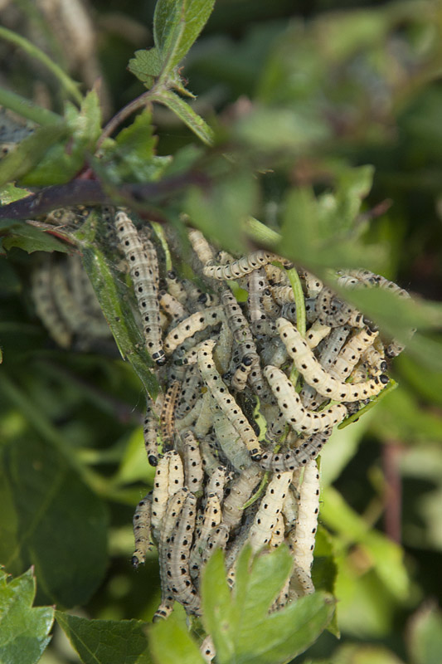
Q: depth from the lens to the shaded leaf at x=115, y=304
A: It's 10.0 cm away.
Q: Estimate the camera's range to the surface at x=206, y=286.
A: The surface at x=206, y=286 sits about 10.7 cm away.
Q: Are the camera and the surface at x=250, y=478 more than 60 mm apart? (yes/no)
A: Yes
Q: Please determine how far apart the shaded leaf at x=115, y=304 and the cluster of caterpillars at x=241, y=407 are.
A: About 2.0 cm apart.
